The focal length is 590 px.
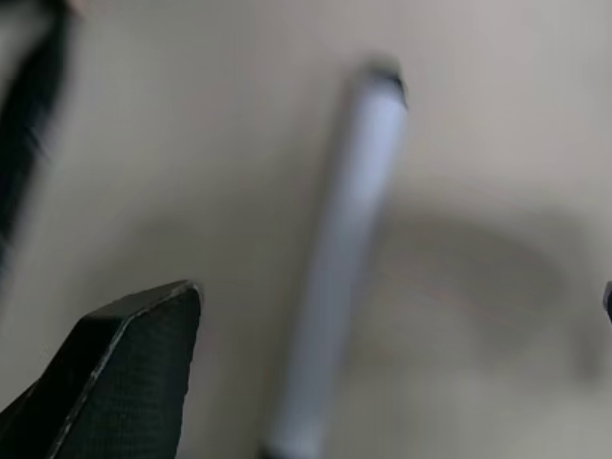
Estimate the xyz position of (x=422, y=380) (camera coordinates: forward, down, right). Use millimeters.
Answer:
(104, 27, 21)

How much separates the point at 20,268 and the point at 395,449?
75mm

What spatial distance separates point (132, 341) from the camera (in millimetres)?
75

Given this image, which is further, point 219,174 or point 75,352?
point 219,174

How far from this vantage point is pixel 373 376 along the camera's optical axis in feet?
0.344

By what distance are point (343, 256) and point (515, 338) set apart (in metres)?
0.035

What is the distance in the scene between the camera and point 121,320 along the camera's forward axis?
75 millimetres

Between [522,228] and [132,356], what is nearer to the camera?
[132,356]

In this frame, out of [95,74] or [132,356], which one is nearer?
[132,356]

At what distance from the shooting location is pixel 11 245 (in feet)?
0.364

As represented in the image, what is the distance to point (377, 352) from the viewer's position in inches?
4.16

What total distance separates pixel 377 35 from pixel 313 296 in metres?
0.055

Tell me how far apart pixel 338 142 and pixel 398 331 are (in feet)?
0.124

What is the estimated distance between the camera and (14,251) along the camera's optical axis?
11.1cm

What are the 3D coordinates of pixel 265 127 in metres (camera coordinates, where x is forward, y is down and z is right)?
(0.116, -0.020, -0.008)

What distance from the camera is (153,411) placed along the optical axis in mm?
79

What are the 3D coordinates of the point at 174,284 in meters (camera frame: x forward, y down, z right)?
(0.098, 0.009, -0.021)

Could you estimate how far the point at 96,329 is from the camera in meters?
0.073

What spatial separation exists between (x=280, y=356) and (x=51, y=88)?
0.223ft

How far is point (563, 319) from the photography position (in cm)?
10.6

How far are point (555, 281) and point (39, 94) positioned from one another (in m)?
0.105
